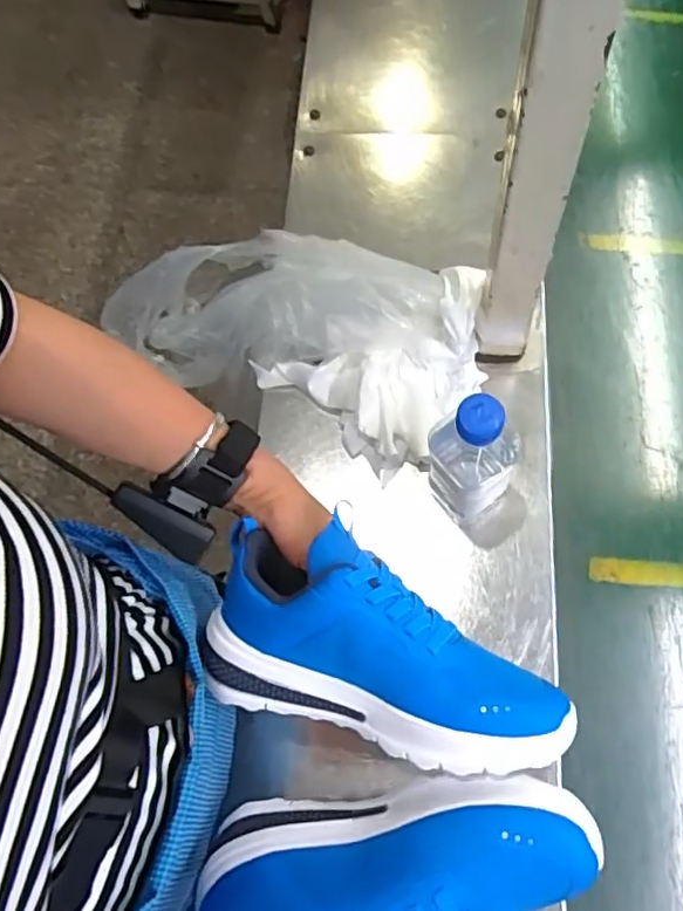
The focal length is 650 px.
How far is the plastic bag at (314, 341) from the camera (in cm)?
63.3
